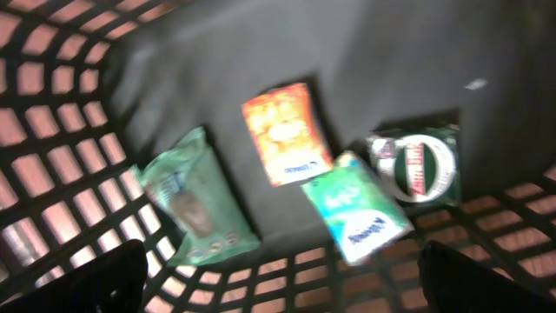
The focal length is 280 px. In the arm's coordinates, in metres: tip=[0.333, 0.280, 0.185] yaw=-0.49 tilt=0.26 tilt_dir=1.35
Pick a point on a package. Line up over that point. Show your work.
Package: at (284, 129)
Going straight down, the gripper lands at: (290, 164)
Offset right in the picture: about -0.006 m
Offset up in the picture: about 0.028 m
Picture right, in the arm's axes = (cos(yaw), sin(yaw)) = (cos(-0.49), sin(-0.49)) = (0.882, -0.471)
Picture up, in the arm's axes = (-sin(yaw), cos(yaw)) = (0.471, 0.882)
Move = offset right * picture right + offset up * picture up = -0.006 * (0.882, -0.471) + 0.028 * (0.471, 0.882) = (0.008, 0.028) m
Goal = tip + move = (0.333, 0.280) + (0.008, 0.028) = (0.341, 0.308) m
Length of the move = sqrt(0.008^2 + 0.028^2) = 0.029 m
Lined up before moving (within 0.02 m)? 0.029 >= 0.02, so no
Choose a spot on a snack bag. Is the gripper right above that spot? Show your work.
Snack bag: at (366, 220)
Going straight down, the gripper lands at: (290, 164)
Offset right in the picture: about 0.056 m
Offset up in the picture: about -0.035 m
Picture right, in the arm's axes = (cos(yaw), sin(yaw)) = (cos(-0.49), sin(-0.49)) = (0.882, -0.471)
Picture up, in the arm's axes = (-sin(yaw), cos(yaw)) = (0.471, 0.882)
Move = offset right * picture right + offset up * picture up = 0.056 * (0.882, -0.471) + (-0.035) * (0.471, 0.882) = (0.033, -0.057) m
Goal = tip + move = (0.333, 0.280) + (0.033, -0.057) = (0.366, 0.223) m
Length of the move = sqrt(0.033^2 + (-0.057)^2) = 0.066 m
Lined up (within 0.02 m)? 0.066 >= 0.02, so no
